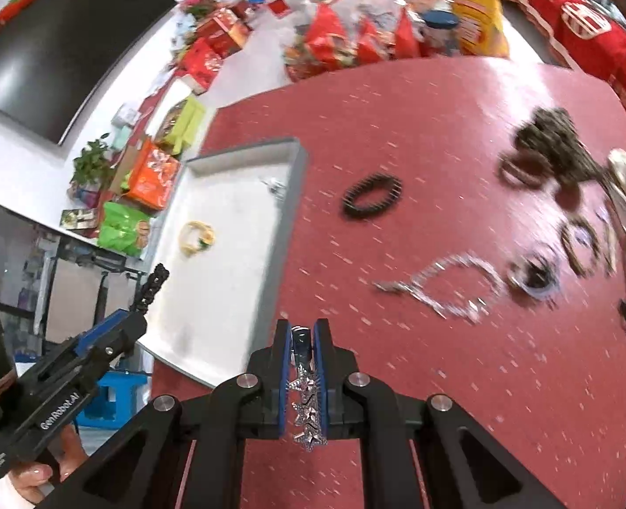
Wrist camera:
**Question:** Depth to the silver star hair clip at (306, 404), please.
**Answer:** The camera sees the silver star hair clip at (306, 404) at a depth of 11.1 cm.

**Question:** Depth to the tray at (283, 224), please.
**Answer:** The camera sees the tray at (283, 224) at a depth of 27.9 cm.

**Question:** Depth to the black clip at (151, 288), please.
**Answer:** The camera sees the black clip at (151, 288) at a depth of 17.7 cm.

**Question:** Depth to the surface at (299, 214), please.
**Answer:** The camera sees the surface at (299, 214) at a depth of 30.4 cm.

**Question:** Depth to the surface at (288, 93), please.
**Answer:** The camera sees the surface at (288, 93) at a depth of 39.0 cm.

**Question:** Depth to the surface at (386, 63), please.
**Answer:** The camera sees the surface at (386, 63) at a depth of 32.7 cm.

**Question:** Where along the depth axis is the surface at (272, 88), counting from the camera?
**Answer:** The estimated depth of the surface at (272, 88) from the camera is 135.1 cm.

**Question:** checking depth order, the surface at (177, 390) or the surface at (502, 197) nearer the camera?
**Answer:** In the comparison between the surface at (177, 390) and the surface at (502, 197), the closer to the camera is the surface at (502, 197).

